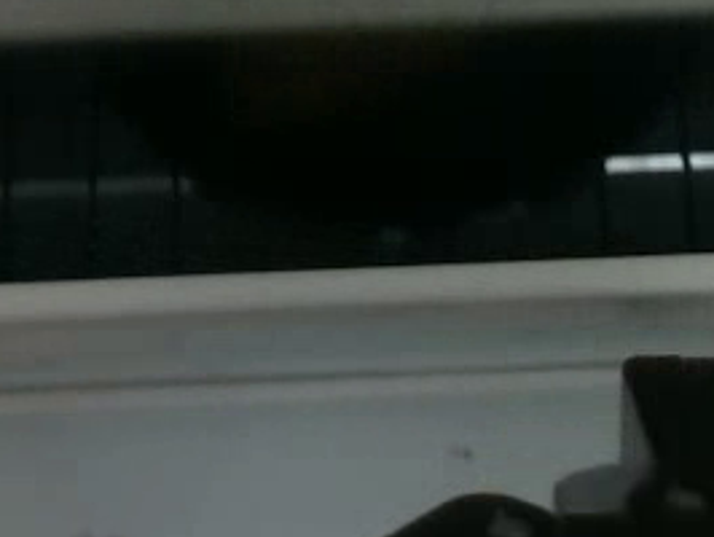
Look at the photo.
### Judging by depth only, is the spot at pixel (x=554, y=4) nearer to the viewer than the spot at pixel (x=114, y=506)?
Yes.

### Which is nearest the camera out of the spot at pixel (x=347, y=12) and the spot at pixel (x=36, y=457)? Answer in a sentence.
It's the spot at pixel (x=347, y=12).

### Depth reading at the spot at pixel (x=379, y=481)? Report lengths in inches. Tell me briefly.
17.2 inches from the camera.

### Tell me the distance between the spot at pixel (x=347, y=12) and the spot at pixel (x=379, y=481). Report lengths in inches. Tell me briefly.
Roughly 10.6 inches in a straight line.

